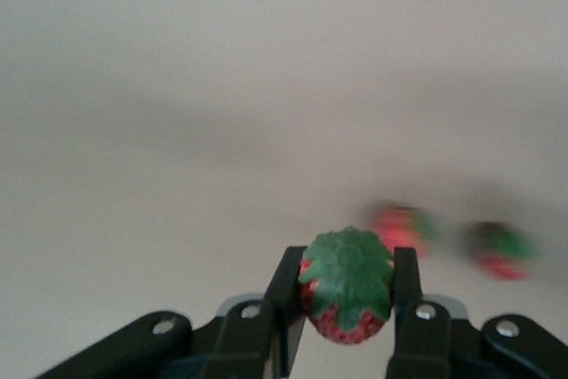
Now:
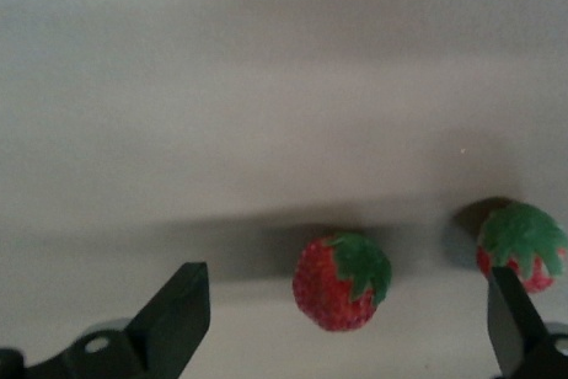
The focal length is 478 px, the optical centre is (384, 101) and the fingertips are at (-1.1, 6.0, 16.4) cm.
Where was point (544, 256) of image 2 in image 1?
[515, 257]
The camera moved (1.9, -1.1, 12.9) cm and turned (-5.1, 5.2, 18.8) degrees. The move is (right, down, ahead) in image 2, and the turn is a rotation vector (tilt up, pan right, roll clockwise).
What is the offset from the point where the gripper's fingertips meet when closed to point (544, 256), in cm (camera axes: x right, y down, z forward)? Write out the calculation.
Match in image 1: (515, 257)
Lens distortion: small
With the camera's turn undone = (515, 257) rotated by (5.1, -5.2, -18.8) degrees = (502, 168)
Shift in y = 168 − 256 = -88 px
Pixels from centre = 168 − 101 = 67 px
Depth = (focal length × move down − pixels from centre × move ahead) ÷ shift = (478 × (-1.1) − 67 × 12.9) ÷ (-88) = (-525.8 − 864.3) ÷ (-88) = -1390.1 ÷ (-88) = 15.8 cm
Right of the camera = (x − centre x) × depth ÷ focal length = (544 − 384) × 15.8 ÷ 478 = 5.3 cm
Down from the camera = (y − centre y) × depth ÷ focal length = (256 − 101) × 15.8 ÷ 478 = 5.1 cm
Offset = (right, down, depth) − fingertips = (5.3, 5.1, 15.8) − (-1.1, 6.0, 16.4) = (6.4, -0.9, -0.6) cm
Would the fingertips close on that exact spot? no
